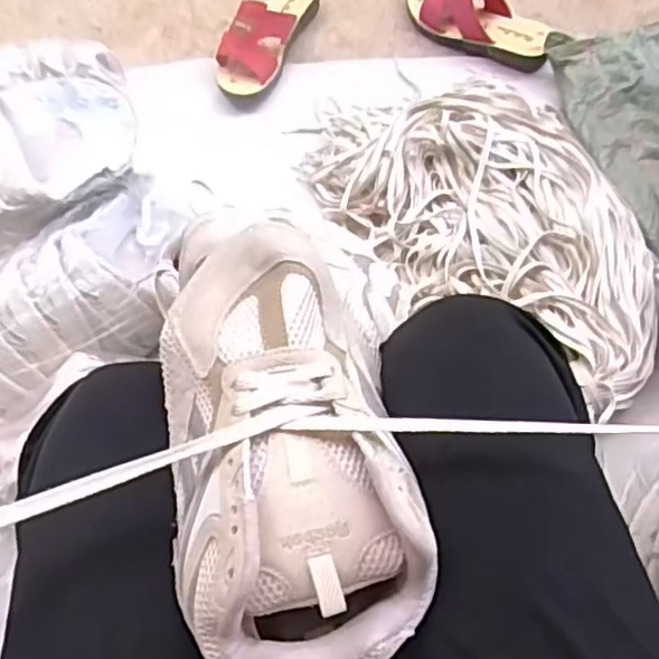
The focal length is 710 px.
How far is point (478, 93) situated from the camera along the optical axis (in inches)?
35.64

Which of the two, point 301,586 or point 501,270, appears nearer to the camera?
point 301,586

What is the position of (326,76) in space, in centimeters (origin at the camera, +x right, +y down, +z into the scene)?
(-0.5, -36.7, 102.3)

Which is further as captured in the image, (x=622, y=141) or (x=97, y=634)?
(x=622, y=141)

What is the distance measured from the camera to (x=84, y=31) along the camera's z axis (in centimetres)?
108.9

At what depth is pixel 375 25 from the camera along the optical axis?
3.463 ft

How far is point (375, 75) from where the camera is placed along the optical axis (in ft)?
3.34

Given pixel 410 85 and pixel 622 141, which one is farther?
pixel 410 85

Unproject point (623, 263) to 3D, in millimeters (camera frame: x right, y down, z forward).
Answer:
(338, -76, 806)

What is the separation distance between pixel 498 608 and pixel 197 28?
3.231 feet

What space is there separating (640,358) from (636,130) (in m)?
0.34

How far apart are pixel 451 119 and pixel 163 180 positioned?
1.203 feet

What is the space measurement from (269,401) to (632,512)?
571 mm

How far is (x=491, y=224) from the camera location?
0.82m

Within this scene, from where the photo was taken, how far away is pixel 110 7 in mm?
1108

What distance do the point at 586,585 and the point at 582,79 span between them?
0.79 m

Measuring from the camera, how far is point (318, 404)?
0.34m

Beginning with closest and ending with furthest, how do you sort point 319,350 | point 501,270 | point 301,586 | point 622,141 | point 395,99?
point 301,586 < point 319,350 < point 501,270 < point 622,141 < point 395,99

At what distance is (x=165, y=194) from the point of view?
0.85 metres

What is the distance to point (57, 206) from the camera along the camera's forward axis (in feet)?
2.60

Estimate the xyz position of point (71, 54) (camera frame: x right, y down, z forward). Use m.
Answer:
(-0.310, -0.330, 0.849)

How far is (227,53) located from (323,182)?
0.805ft

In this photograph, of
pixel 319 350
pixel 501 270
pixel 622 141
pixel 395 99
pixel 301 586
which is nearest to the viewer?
pixel 301 586
